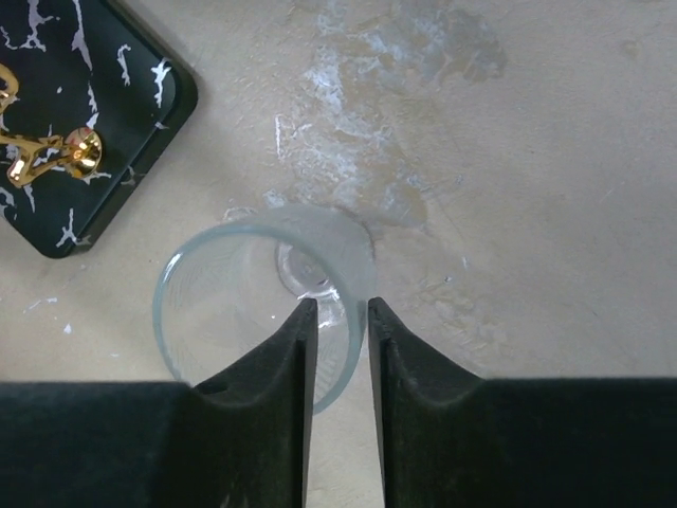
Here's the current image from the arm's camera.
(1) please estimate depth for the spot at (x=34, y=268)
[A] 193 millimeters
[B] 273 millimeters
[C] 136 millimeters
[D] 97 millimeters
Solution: B
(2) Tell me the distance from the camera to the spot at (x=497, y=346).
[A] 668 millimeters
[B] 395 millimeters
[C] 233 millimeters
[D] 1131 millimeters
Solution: C
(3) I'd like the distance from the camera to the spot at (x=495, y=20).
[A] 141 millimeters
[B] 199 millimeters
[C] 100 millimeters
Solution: B
